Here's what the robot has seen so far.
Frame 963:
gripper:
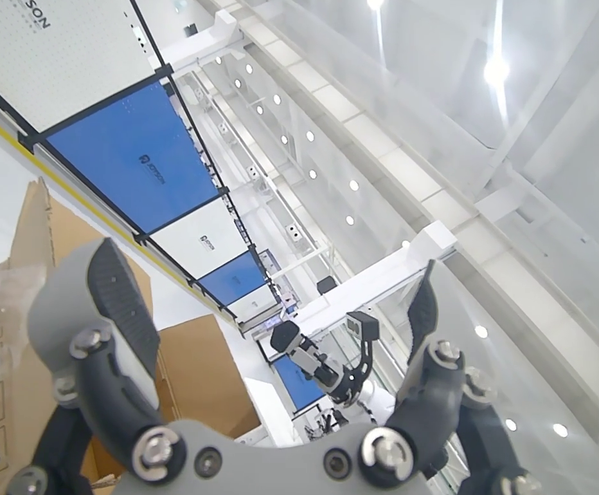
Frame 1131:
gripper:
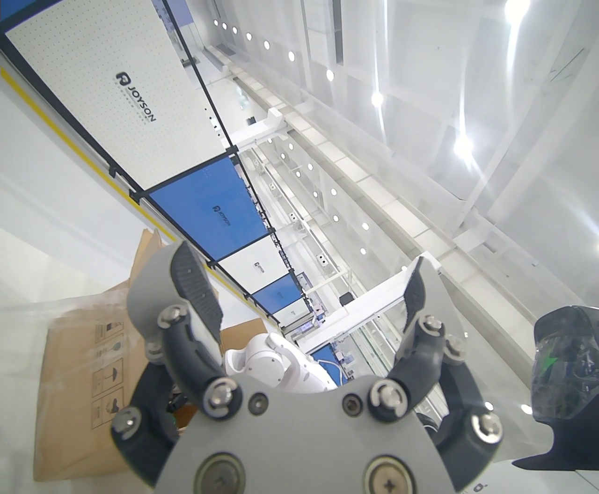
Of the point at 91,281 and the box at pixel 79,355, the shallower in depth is the box at pixel 79,355.
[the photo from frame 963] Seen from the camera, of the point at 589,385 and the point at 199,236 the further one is the point at 589,385.
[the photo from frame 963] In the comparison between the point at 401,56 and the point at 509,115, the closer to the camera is the point at 509,115.
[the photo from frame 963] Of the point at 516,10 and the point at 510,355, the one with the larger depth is the point at 510,355.
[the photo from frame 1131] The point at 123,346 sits 1.0 feet from the camera.
